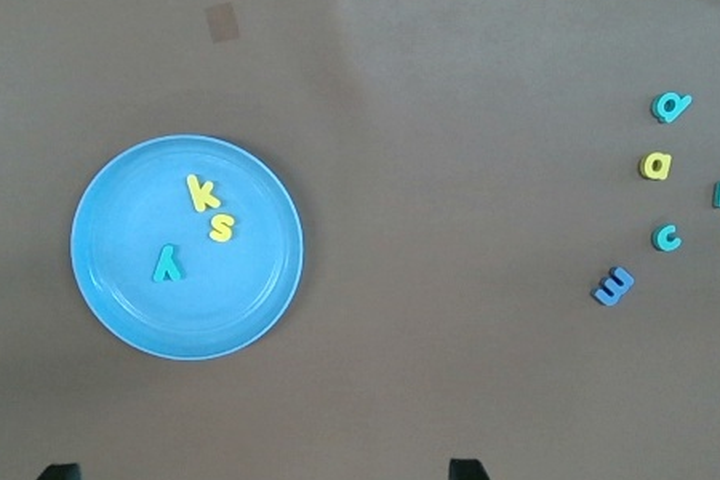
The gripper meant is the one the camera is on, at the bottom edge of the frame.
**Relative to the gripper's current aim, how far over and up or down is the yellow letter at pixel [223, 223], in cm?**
6.5 to the left and 4.2 up

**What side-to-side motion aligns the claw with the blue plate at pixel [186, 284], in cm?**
9.9 to the left

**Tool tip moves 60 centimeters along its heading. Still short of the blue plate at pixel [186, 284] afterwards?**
no

